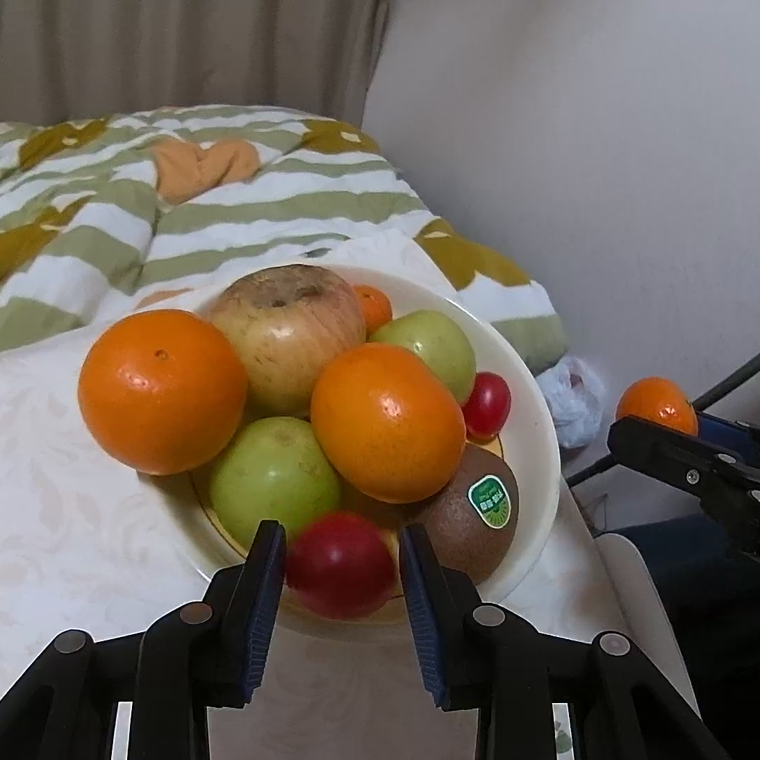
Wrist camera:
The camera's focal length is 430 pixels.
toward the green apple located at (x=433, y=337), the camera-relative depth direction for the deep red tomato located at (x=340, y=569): farther
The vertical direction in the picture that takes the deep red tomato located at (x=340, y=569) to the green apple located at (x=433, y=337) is up.
